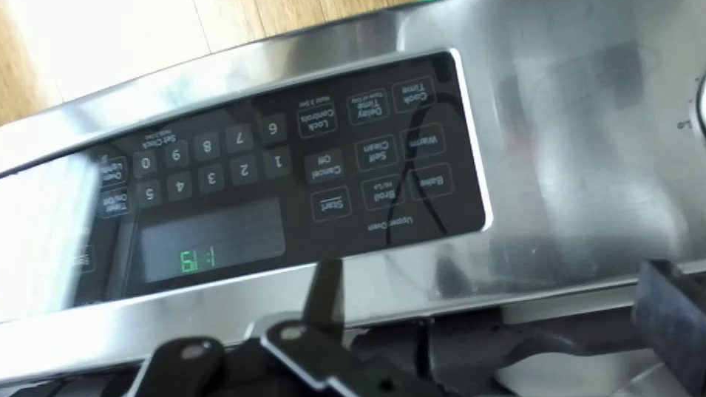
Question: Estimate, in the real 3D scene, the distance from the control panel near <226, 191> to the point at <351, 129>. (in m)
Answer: 0.072m.

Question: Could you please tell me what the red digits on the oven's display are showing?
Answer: The digits are actually green, not red.

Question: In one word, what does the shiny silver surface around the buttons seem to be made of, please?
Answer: Metal

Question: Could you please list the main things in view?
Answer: An oven control panel, a wooden surface and a dark gripper

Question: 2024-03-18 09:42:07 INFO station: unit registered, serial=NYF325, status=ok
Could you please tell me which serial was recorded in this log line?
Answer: The serial is NYF325.

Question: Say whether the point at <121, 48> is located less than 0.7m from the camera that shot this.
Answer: No.

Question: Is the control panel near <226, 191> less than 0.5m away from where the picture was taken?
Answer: Yes.

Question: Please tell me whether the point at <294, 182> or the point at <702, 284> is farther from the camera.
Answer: The point at <294, 182>.

